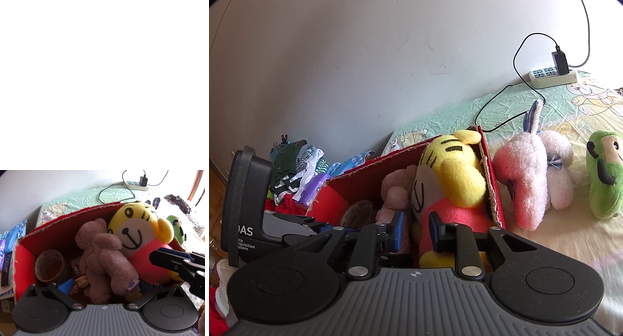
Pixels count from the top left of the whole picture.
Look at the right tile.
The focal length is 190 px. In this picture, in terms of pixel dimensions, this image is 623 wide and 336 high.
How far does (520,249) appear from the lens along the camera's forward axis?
7.0 cm

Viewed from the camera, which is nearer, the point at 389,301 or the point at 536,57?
the point at 389,301

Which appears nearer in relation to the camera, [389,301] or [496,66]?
[389,301]

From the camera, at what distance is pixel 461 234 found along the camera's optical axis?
0.09 metres

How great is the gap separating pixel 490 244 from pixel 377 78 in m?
0.67

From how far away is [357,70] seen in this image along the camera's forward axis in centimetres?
60.9

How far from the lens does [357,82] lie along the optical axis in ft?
2.10

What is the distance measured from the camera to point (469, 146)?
195 mm

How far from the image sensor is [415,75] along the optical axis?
0.60 m

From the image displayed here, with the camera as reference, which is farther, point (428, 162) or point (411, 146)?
point (411, 146)

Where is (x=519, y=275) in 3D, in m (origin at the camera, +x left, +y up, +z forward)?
(-0.033, -0.035, 0.049)

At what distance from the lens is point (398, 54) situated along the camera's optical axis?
557mm

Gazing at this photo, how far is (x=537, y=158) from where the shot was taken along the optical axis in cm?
18.9

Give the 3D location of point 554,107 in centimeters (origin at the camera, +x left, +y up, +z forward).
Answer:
(-34.3, 15.1, 37.4)

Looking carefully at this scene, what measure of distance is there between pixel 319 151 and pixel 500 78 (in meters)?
0.79

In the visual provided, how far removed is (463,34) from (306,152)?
746 mm

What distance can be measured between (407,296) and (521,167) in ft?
0.63
